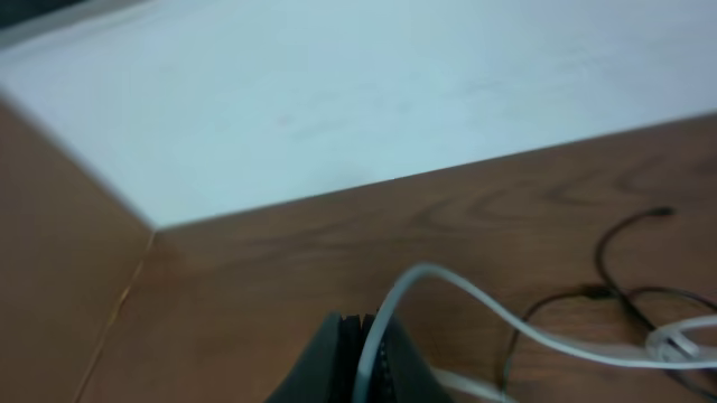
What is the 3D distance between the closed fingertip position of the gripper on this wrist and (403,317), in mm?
399

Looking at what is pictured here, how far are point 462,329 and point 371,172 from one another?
0.981 feet

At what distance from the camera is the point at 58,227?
1.774 feet

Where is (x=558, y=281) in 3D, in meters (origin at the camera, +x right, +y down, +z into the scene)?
(0.245, 0.099, 0.449)

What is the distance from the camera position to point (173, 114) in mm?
537

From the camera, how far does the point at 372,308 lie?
0.49m

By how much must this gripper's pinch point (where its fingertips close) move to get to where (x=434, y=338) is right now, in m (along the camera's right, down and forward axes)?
(0.090, 0.134, 0.349)

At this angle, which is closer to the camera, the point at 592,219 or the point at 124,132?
the point at 592,219

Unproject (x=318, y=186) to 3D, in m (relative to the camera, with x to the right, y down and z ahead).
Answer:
(-0.076, -0.028, 0.655)

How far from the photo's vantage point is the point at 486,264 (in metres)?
0.49

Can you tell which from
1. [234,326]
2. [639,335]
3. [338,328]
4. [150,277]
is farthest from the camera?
[150,277]

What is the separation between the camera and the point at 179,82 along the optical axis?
499 millimetres

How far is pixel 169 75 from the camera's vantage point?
49.0cm

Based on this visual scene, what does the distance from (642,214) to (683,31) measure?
240mm

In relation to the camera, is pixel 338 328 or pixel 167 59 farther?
pixel 167 59

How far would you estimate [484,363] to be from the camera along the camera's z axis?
410 mm

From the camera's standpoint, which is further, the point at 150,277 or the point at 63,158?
the point at 150,277

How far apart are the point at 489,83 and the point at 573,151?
194 millimetres

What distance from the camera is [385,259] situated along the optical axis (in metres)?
0.54

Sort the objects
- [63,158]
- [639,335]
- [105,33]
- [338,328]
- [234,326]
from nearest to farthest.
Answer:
1. [338,328]
2. [639,335]
3. [105,33]
4. [234,326]
5. [63,158]

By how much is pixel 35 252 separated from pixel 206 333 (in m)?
0.26

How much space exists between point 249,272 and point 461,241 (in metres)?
0.34

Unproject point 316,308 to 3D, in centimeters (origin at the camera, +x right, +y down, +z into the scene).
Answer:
(-6.3, 15.1, 51.5)

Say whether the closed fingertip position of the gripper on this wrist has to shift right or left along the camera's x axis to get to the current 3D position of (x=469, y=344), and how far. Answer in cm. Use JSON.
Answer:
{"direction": "right", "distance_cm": 12.9}

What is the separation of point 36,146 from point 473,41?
63.8cm

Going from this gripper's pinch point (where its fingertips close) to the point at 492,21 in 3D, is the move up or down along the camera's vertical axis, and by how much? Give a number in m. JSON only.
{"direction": "up", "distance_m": 0.257}

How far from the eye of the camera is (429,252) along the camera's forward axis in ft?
1.73
